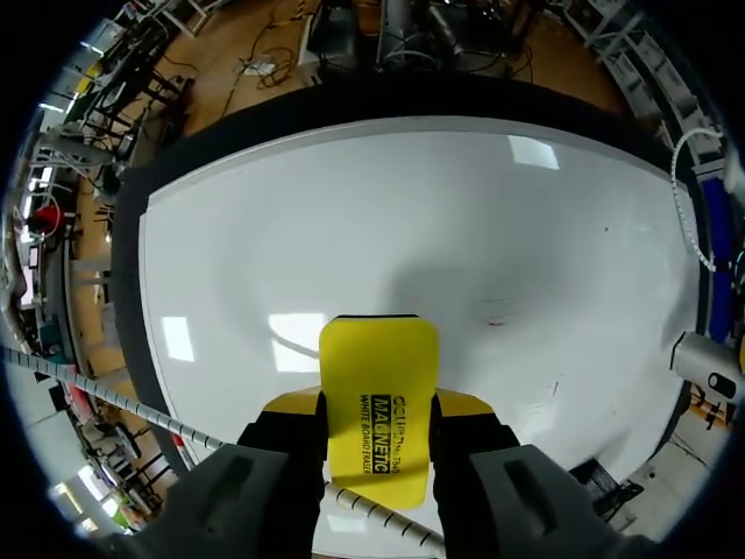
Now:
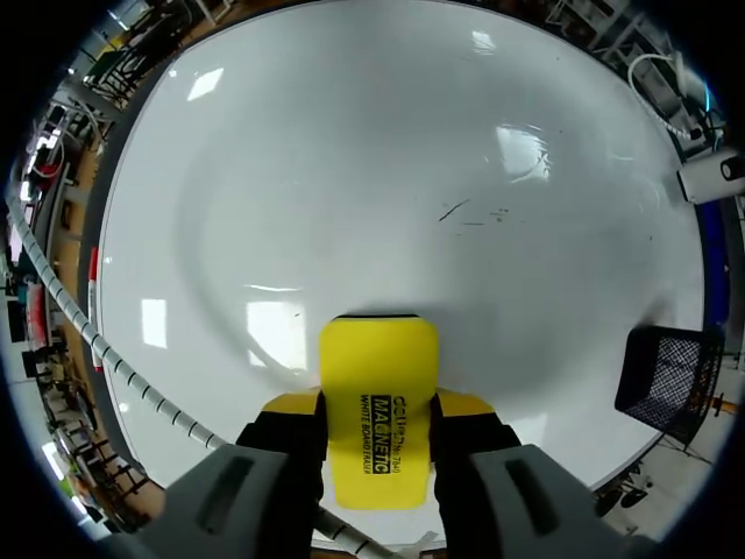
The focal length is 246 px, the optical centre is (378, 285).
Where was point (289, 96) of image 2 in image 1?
hidden
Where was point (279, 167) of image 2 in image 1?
hidden
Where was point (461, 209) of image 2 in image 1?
hidden
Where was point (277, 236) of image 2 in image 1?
hidden
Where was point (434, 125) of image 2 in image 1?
hidden
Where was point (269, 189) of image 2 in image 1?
hidden
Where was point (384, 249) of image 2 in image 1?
hidden
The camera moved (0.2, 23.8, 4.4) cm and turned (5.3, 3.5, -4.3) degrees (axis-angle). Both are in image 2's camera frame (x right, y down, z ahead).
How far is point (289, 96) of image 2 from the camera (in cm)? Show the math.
Same point in image 1: hidden, so can't triangulate
Estimated depth ≈ 12.9 cm
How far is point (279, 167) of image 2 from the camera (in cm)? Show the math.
Same point in image 1: hidden, so can't triangulate
Estimated depth ≈ 12.6 cm
